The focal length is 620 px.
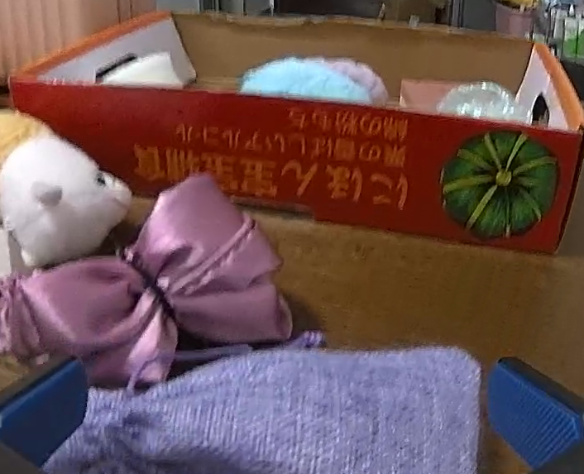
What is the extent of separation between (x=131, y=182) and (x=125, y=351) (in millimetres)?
169

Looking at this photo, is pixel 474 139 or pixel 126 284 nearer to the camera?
pixel 126 284

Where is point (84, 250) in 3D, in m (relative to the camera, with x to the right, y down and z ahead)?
(-0.098, 0.007, 0.280)

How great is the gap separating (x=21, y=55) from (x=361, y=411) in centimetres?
49.2

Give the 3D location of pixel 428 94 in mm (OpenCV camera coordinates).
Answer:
(99, -102, 428)

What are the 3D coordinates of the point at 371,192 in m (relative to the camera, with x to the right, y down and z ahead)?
(0.041, -0.023, 0.312)

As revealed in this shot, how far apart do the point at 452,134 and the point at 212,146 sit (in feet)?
0.41

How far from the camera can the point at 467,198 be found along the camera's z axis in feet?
0.98

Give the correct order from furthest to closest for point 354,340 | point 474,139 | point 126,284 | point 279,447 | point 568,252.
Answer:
point 568,252
point 474,139
point 354,340
point 126,284
point 279,447

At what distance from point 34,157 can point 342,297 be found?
0.17 m

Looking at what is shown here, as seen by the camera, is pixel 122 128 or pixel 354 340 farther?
pixel 122 128

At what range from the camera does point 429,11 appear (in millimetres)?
3956

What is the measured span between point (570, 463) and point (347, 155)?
245mm

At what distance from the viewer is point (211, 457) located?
0.15 metres

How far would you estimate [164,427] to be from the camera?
0.522ft

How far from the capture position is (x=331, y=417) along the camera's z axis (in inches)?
6.58

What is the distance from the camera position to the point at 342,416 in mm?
168

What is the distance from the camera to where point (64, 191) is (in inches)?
10.64

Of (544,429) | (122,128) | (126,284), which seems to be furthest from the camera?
(122,128)

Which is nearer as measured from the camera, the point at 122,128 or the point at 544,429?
the point at 544,429

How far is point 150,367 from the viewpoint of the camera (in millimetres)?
202

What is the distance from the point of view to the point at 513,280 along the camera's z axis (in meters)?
0.28

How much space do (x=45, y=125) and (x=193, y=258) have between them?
18.5 cm
